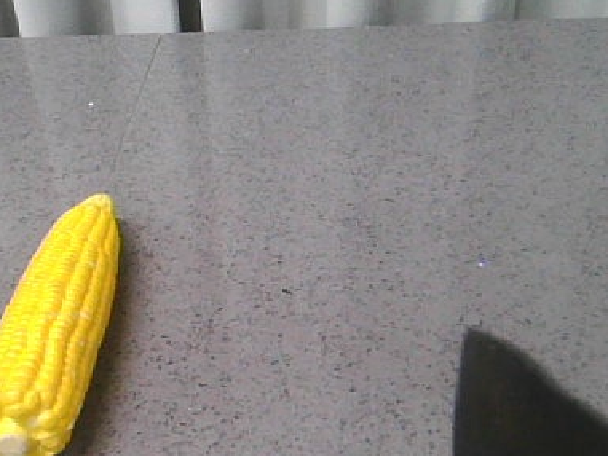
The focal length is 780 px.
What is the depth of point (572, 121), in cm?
54.3
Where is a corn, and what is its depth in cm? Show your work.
Position in the image: (29, 386)
Edge pixels: (4, 312), (99, 345)
Span in the image = √((99 - 4)² + (345 - 312)²) = 101 px
Physical span ≈ 4.5 cm
Distance from the camera = focal length × physical span / span in the image = 780 × 4.5 / 101 = 34.8 cm
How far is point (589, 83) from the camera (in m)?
0.586
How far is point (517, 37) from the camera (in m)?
0.661
